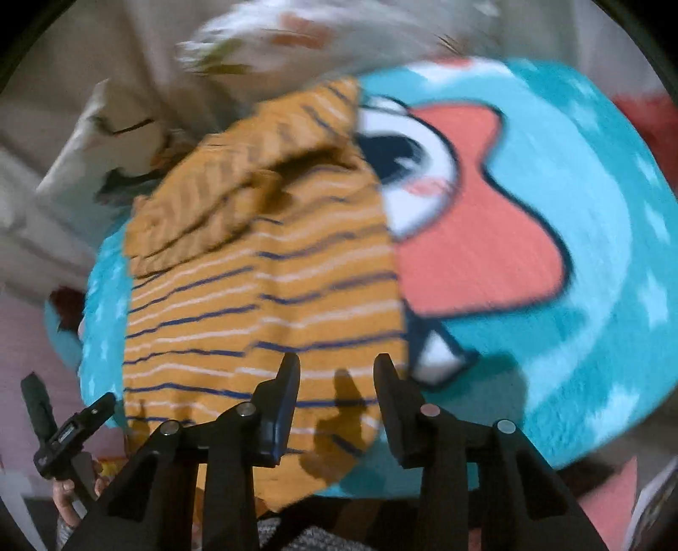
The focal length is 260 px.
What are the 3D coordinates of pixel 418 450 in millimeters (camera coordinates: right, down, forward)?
(24, 46, 62)

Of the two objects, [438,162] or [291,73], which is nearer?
[438,162]

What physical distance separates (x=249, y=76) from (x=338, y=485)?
0.523 meters

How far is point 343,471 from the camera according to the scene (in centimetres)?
13.4

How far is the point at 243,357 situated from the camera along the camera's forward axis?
7.10 inches

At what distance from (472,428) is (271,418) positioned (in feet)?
0.216

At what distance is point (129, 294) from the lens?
0.312 meters

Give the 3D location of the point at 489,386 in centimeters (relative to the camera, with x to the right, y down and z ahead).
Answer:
(8.9, 5.6, 12.5)

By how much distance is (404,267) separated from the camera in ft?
0.561

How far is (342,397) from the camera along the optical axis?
0.152 meters

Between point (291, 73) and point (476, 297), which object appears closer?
point (476, 297)

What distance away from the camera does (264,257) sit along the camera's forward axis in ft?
0.684

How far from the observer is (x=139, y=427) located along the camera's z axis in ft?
0.683

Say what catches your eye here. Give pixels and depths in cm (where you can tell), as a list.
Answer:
- shirt (263, 271): 20.3 cm
- blanket (572, 339)

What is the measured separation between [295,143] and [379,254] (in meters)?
0.145

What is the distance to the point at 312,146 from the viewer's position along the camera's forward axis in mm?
221

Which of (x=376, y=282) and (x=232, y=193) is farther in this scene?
(x=232, y=193)

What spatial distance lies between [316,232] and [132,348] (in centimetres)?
28.0
